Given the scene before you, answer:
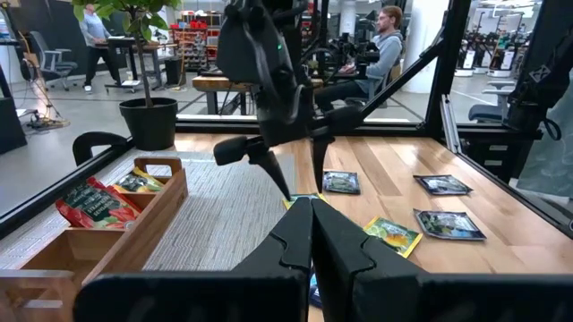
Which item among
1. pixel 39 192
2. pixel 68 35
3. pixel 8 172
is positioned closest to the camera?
pixel 39 192

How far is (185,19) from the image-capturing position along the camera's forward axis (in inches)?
165.48

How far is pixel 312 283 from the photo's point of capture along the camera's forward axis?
11.52 inches

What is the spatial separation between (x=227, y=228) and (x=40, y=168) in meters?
2.994

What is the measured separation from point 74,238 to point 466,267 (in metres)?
0.427

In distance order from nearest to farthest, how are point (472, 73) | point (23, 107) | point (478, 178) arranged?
1. point (478, 178)
2. point (23, 107)
3. point (472, 73)

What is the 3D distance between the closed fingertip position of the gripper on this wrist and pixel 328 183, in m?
0.403

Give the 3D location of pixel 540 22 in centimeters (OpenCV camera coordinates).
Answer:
(60.0, -33.5, 68.4)

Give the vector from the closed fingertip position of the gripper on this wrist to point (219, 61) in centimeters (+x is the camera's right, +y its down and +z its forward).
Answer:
(-7.5, -11.6, 16.5)

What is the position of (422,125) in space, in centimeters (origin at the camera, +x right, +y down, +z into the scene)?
(34.9, -9.8, 75.5)

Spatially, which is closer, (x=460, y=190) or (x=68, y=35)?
(x=460, y=190)

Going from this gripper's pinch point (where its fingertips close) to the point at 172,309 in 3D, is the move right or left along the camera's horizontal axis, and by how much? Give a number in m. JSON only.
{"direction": "left", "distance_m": 0.024}

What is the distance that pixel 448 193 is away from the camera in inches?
18.83

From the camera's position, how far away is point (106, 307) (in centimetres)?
3.5

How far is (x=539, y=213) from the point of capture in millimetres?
429

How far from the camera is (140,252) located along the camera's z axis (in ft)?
1.031

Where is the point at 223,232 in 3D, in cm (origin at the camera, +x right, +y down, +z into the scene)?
(-8.5, 9.0, 37.7)

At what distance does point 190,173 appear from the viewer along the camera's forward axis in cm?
53.7

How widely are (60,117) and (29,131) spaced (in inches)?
14.07

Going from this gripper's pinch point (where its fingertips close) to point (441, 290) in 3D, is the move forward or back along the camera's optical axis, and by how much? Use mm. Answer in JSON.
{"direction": "back", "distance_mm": 74}

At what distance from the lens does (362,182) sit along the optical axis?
516 millimetres

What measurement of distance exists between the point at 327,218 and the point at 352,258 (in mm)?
23

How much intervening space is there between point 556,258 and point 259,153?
0.377 m

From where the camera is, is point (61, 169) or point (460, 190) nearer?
point (460, 190)

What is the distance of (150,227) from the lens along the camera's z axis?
33.7 centimetres

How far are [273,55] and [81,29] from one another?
5.599m

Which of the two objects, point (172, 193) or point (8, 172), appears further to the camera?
point (8, 172)
